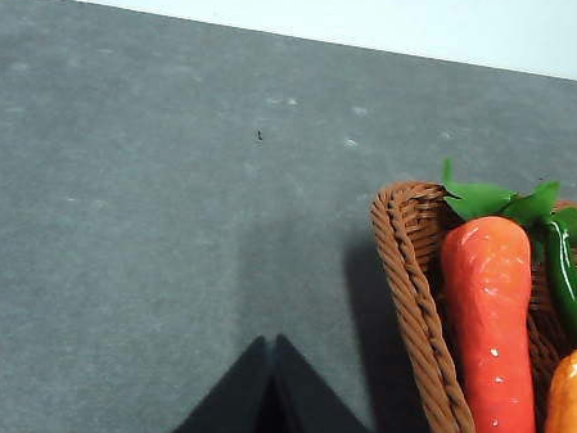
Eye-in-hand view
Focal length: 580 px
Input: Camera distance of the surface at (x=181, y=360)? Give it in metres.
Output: 0.271 metres
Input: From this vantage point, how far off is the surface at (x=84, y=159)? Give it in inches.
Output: 15.7 inches
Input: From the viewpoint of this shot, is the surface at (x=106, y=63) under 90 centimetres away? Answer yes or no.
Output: yes
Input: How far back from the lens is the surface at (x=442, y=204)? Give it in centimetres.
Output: 31.0 centimetres
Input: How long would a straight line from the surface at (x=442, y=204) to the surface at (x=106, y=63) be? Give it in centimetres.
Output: 37.2 centimetres
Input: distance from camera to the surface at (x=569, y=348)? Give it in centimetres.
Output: 29.0 centimetres
